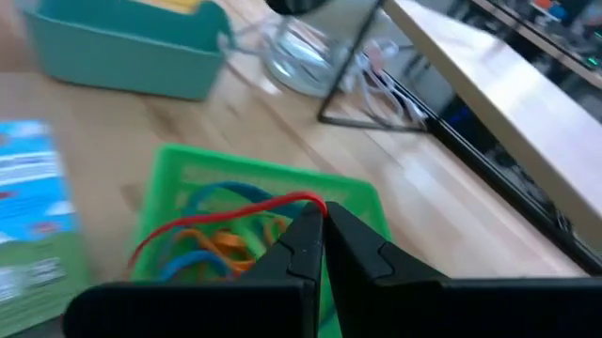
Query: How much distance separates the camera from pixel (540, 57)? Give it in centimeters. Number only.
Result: 267.9
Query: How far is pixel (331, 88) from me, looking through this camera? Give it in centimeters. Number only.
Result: 33.2
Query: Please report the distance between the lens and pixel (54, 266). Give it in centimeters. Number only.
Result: 14.3
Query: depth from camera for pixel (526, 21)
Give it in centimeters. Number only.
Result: 255.3
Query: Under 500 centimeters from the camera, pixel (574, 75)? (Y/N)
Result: Y
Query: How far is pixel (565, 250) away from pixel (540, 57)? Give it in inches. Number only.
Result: 121.7
